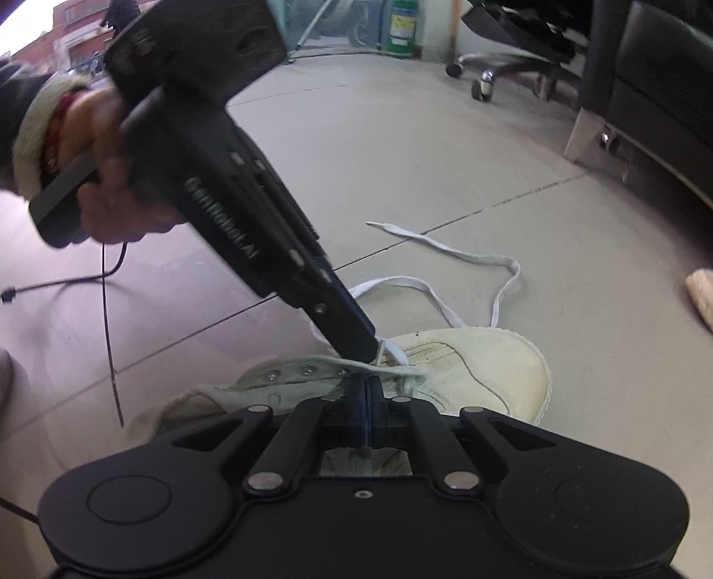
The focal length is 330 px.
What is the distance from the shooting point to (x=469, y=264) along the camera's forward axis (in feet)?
0.998

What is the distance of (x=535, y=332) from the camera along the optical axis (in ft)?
0.835

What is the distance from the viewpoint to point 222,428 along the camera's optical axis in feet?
0.249

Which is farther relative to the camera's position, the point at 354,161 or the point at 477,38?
the point at 477,38

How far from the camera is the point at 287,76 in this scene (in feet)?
2.817

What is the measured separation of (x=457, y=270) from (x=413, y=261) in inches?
1.64

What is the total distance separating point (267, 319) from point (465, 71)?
1.263 metres

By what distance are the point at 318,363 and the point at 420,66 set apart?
1.414 m

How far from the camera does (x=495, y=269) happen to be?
30.3 centimetres

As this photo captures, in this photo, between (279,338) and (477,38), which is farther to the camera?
(477,38)

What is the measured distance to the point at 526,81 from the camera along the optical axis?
1045 millimetres

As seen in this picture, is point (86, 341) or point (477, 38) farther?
point (477, 38)

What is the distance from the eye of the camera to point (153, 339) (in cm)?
22.8

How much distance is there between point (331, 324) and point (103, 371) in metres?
0.209

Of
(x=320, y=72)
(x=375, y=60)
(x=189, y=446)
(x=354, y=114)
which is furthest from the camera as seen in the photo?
(x=375, y=60)

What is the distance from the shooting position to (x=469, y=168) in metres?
0.445

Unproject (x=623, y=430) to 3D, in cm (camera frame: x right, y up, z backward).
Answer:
(20.9, -9.9, -19.3)

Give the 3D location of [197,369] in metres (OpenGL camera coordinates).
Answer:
(-0.120, -0.045, -0.216)

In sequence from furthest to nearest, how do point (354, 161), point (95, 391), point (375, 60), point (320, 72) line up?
point (375, 60), point (320, 72), point (354, 161), point (95, 391)

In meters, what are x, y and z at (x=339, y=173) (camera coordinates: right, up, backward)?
(-0.032, 0.174, -0.407)

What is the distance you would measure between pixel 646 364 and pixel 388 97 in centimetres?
76.3

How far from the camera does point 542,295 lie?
28.2 centimetres

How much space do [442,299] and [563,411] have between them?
13.6 cm
